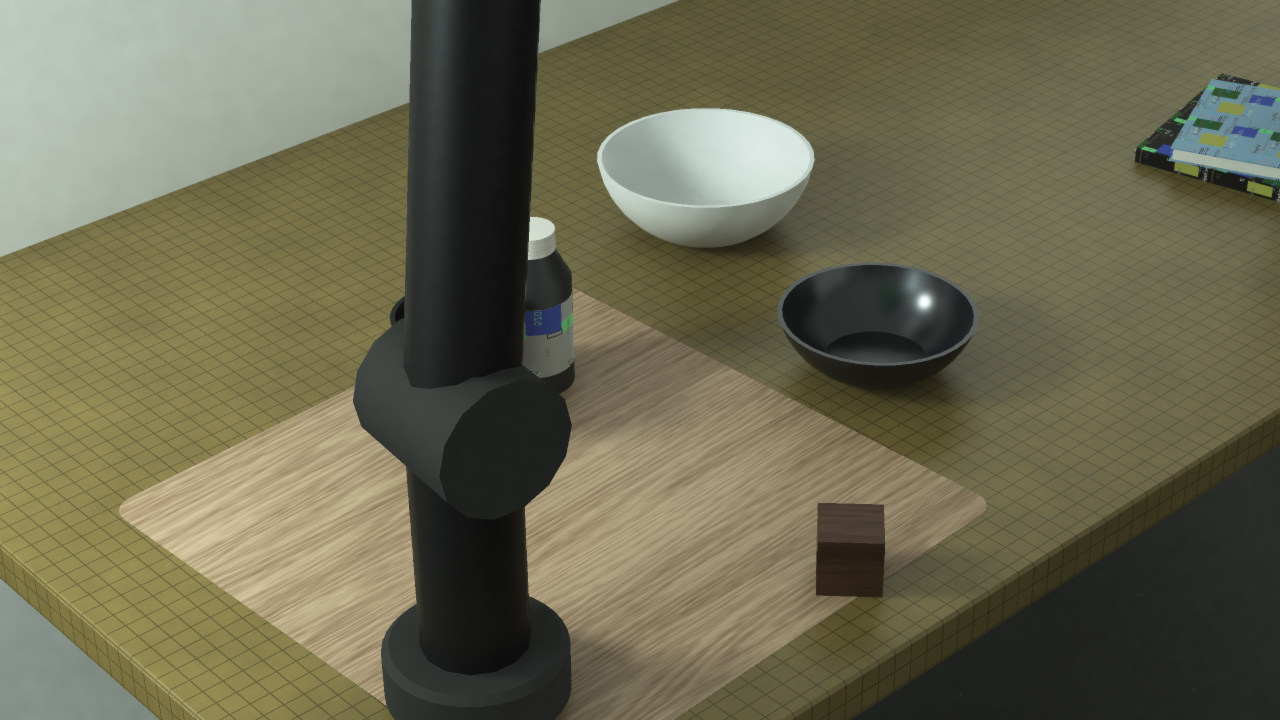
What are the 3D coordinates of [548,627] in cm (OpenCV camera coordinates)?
(-4.7, 13.8, 124.4)

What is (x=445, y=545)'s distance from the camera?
3.846 feet

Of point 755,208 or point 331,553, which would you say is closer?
point 331,553

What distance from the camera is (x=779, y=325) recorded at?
156.4 cm

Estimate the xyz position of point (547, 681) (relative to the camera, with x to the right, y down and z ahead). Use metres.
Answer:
(-0.046, 0.161, 1.213)

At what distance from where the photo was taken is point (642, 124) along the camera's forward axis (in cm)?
170.0

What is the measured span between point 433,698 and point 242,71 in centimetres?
67.4

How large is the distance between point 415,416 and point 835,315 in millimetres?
480

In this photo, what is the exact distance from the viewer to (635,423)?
57.79 inches

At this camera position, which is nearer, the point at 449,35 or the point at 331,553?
the point at 449,35

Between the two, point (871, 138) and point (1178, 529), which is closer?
point (871, 138)

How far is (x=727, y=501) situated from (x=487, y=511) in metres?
0.28

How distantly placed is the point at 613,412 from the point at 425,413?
0.36 meters

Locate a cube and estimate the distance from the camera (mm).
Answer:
(850, 550), 1303 mm

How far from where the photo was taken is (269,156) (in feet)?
5.83

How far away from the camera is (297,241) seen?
5.468 feet

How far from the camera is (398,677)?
1214mm

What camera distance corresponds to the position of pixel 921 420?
1.47 metres
